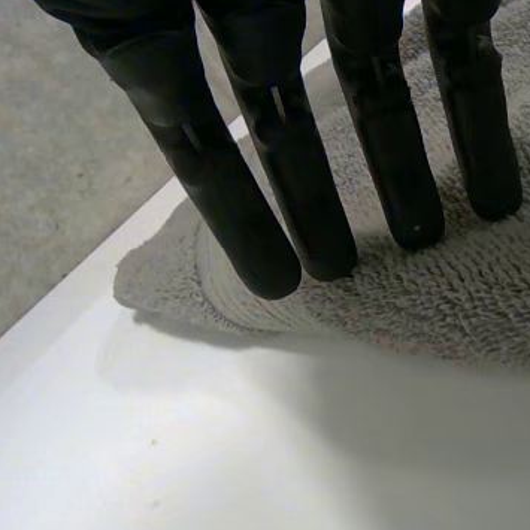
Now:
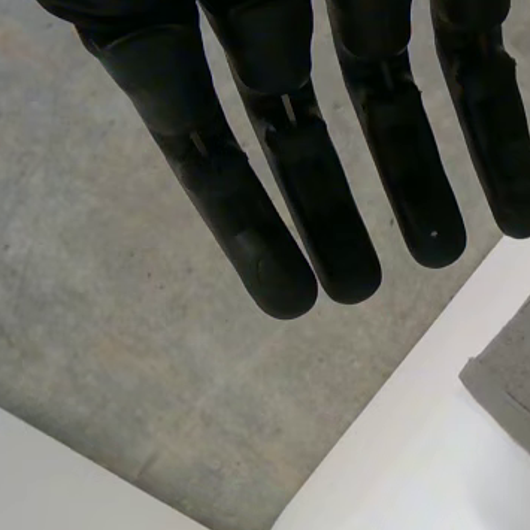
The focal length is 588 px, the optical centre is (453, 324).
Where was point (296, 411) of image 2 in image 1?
out of view
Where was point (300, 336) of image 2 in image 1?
out of view
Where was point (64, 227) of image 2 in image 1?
out of view
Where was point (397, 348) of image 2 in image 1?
out of view
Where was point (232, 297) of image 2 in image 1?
out of view
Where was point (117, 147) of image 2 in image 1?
out of view
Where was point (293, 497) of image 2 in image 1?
out of view
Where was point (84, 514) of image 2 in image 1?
out of view
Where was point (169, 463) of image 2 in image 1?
out of view
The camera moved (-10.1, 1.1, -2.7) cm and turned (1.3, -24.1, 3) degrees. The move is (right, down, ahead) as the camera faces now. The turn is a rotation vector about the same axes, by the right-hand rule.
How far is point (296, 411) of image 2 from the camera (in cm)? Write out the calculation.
Match in image 1: out of view, so can't triangulate
Depth ≈ 60.1 cm
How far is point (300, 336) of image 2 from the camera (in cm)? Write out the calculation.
Match in image 1: out of view, so can't triangulate
Depth ≈ 59.0 cm
